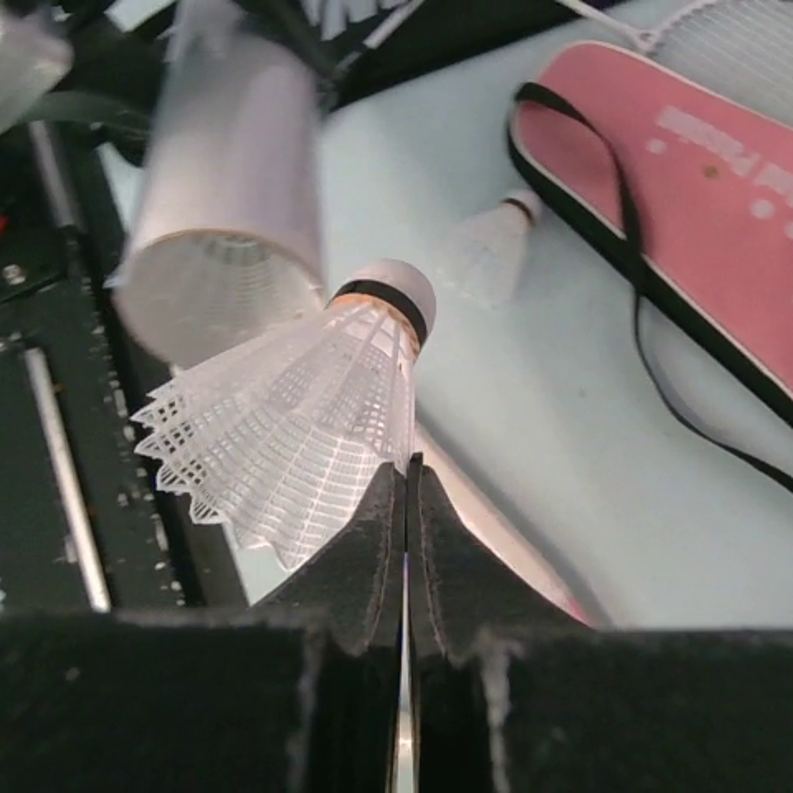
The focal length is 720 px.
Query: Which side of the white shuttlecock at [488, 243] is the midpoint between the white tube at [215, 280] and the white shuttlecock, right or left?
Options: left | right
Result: left
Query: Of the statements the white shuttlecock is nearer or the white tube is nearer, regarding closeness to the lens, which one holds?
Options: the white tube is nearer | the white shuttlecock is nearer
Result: the white tube is nearer
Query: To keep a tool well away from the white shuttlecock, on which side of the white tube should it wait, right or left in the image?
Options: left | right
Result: left
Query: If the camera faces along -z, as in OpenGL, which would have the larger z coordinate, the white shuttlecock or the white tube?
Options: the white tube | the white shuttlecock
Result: the white tube
